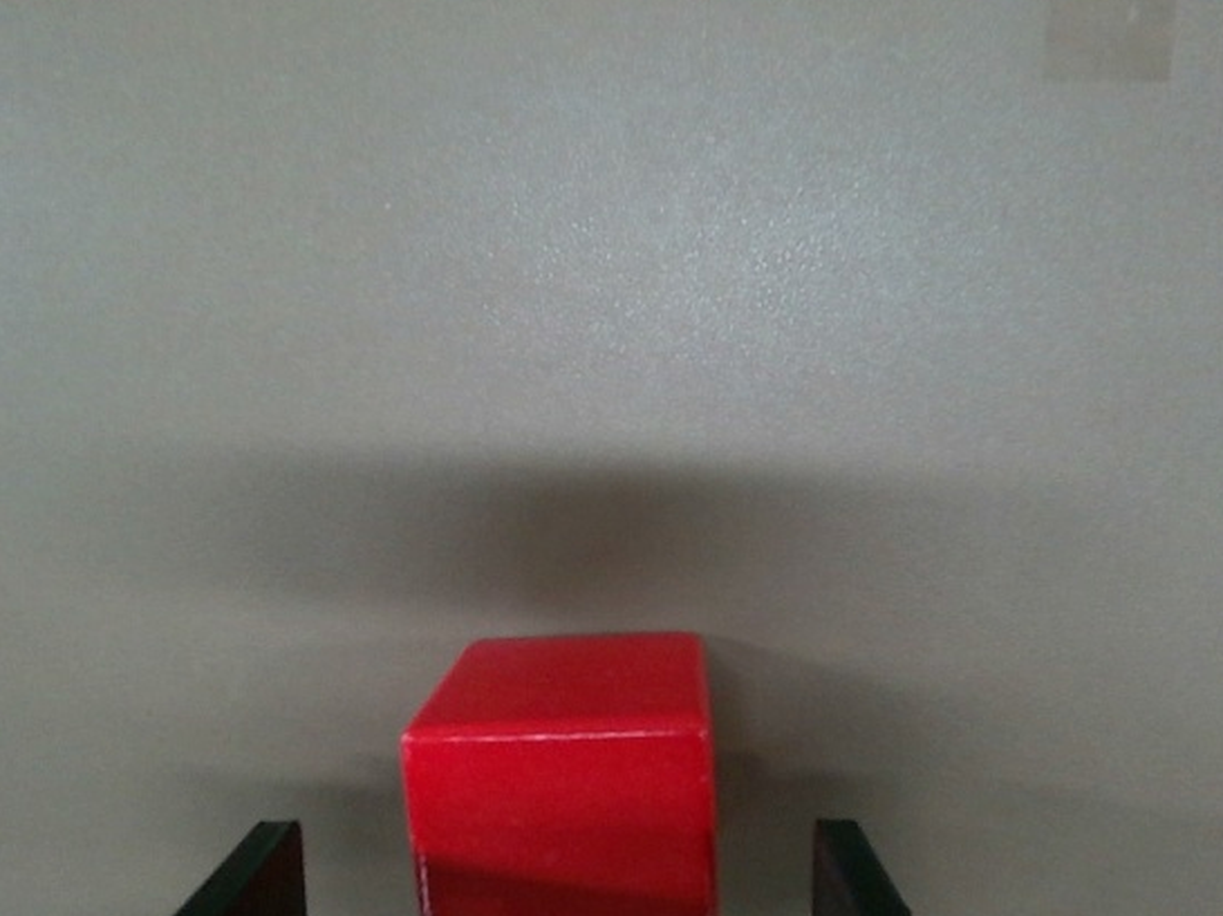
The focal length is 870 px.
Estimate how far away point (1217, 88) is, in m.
0.157
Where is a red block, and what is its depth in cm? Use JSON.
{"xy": [558, 751], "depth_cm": 13.7}
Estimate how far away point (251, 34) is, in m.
0.165
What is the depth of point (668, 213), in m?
0.166
